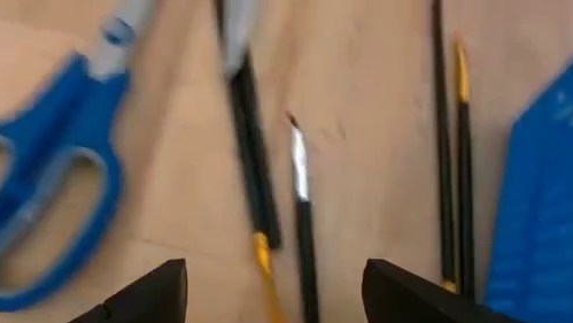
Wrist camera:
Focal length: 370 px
Question: Give me the side offset to the blue scissors at (18,201), measured from the fingertips.
A. 89 mm to the right B. 89 mm to the left
Answer: B

Question: Say how far the tool tip is from the blue tray at (557,197).
A. 30 mm B. 51 mm C. 87 mm
Answer: C

Question: in gripper frame, up/down to the blue scissors at (18,201)? No need to be exact.
Answer: 11 mm up

